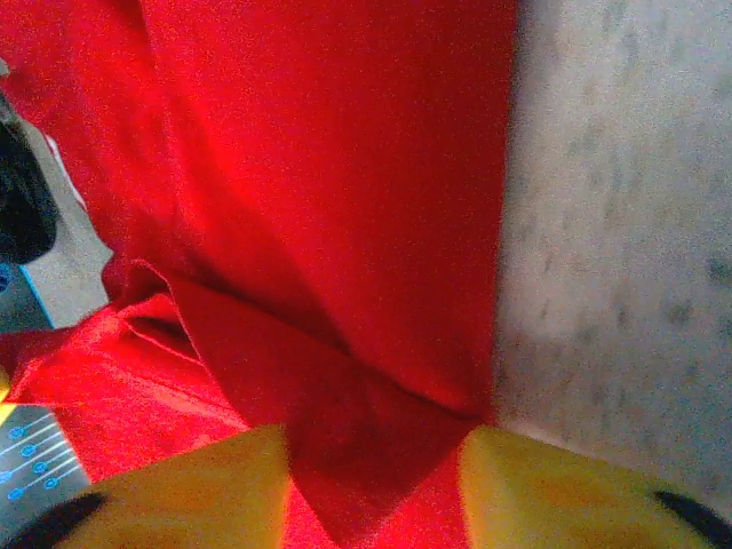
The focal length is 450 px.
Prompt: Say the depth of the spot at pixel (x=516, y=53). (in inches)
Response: 2.6

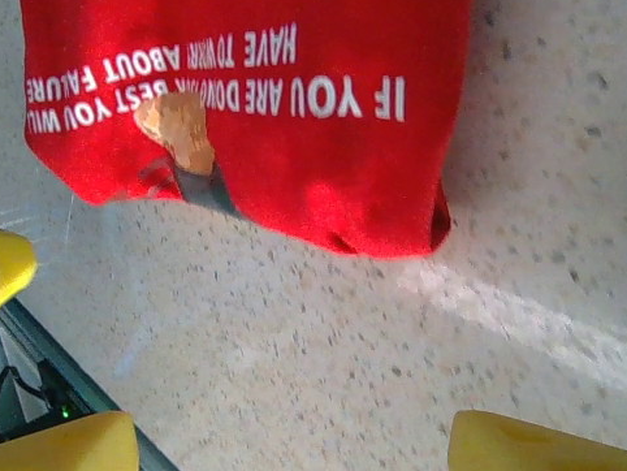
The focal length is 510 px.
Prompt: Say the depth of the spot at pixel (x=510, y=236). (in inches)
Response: 5.4

